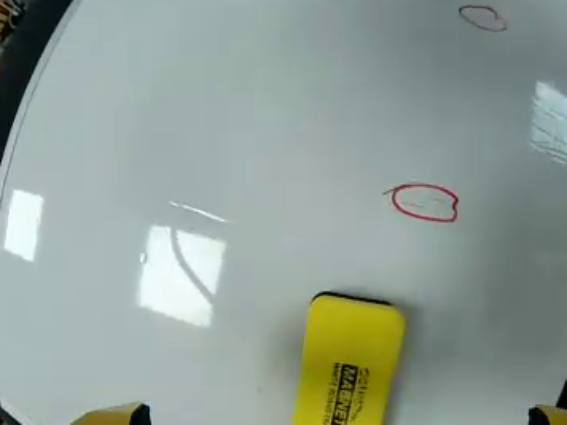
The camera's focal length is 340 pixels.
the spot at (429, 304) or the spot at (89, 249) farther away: spot at (89, 249)
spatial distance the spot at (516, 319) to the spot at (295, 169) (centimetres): 17
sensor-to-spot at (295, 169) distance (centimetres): 20
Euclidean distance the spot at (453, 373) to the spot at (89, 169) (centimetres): 28
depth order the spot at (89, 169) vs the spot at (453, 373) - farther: spot at (89, 169)
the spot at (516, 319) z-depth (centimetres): 16
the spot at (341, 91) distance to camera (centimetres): 20
